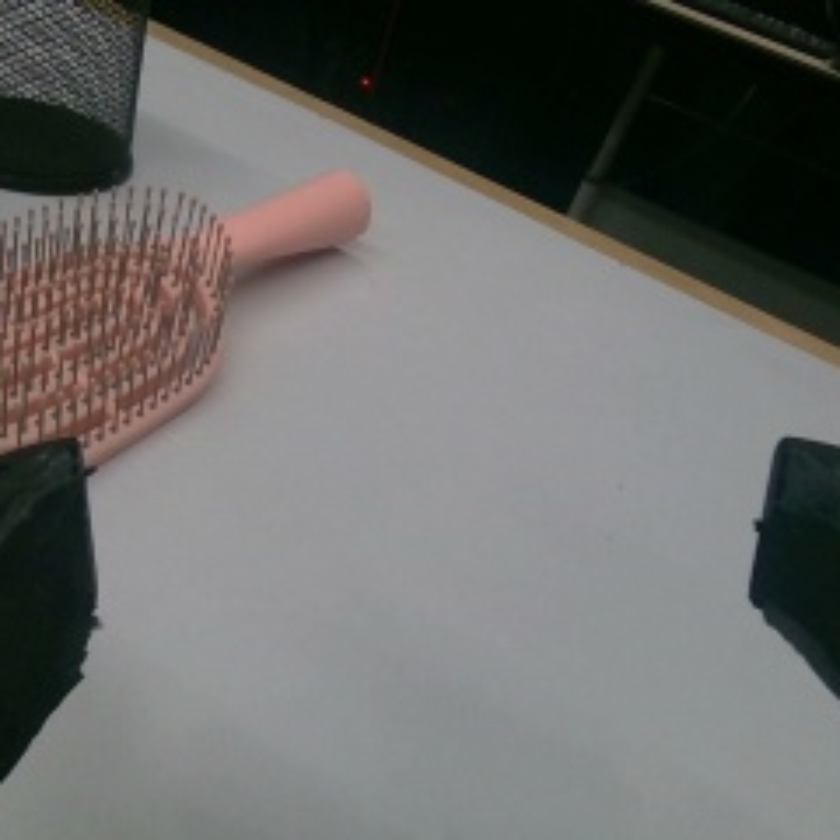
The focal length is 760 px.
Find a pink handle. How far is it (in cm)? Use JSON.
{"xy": [313, 218], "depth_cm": 28.6}
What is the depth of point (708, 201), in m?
1.613
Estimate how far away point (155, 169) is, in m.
0.336
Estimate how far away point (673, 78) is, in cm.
153.4
